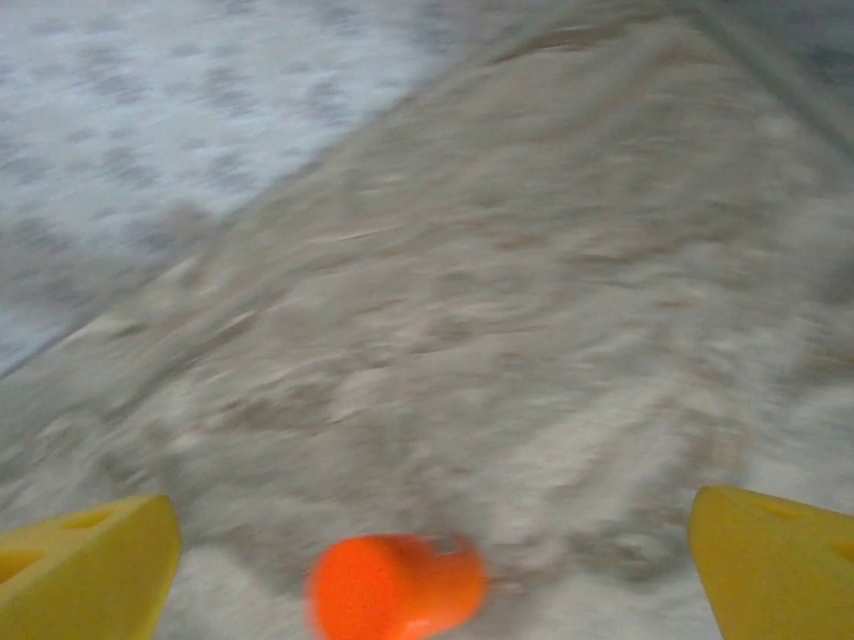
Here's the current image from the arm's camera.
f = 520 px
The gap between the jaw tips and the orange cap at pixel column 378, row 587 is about 6 in.
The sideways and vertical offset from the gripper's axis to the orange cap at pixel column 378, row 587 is 1 in left and 5 in down.
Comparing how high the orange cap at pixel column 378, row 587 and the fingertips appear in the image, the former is lower.
